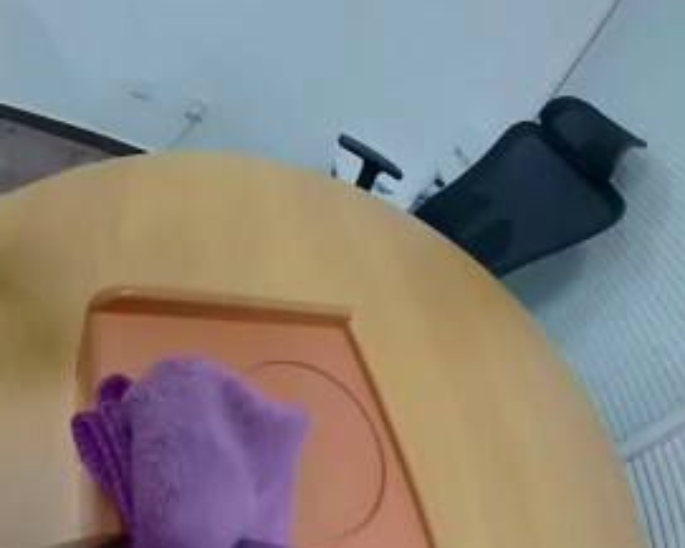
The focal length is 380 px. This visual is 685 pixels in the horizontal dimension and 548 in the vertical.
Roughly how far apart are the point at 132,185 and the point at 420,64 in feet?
5.230

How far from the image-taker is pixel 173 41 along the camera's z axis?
1451 millimetres

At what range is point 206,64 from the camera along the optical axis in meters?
1.532

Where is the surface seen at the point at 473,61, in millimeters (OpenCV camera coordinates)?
(577, -857, 1618)

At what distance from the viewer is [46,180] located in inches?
10.66

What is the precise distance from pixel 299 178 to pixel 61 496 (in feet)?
1.619

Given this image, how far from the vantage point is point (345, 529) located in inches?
5.65

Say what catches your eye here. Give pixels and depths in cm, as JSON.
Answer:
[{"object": "orange box", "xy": [380, 486], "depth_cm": 17.0}, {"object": "purple cloth", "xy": [195, 463], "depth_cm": 8.2}]

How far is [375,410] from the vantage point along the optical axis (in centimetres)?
20.1

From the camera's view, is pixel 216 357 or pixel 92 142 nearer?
pixel 216 357

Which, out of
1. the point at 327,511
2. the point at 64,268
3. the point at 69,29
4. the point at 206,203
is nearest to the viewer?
the point at 327,511

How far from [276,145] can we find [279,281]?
1573 millimetres

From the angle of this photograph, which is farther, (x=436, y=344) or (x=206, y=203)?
(x=436, y=344)

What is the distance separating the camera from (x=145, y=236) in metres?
0.293

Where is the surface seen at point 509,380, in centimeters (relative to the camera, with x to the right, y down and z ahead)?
(22.2, 12.7, 51.3)

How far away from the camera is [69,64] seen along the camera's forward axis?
139.3cm

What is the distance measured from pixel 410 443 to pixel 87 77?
1.949m

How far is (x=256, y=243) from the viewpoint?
376 mm
